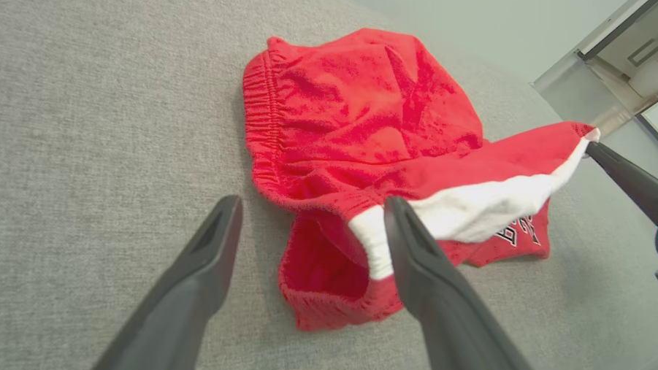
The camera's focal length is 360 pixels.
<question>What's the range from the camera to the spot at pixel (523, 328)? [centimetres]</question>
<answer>25.4</answer>
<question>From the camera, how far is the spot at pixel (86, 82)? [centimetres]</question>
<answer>16.6</answer>
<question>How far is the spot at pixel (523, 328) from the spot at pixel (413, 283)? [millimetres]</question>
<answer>220</answer>
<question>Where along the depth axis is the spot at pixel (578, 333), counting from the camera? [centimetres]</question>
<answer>29.0</answer>
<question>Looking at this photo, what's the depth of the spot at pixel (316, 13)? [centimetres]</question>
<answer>34.2</answer>
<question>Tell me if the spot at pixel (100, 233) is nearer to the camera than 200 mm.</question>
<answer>Yes</answer>
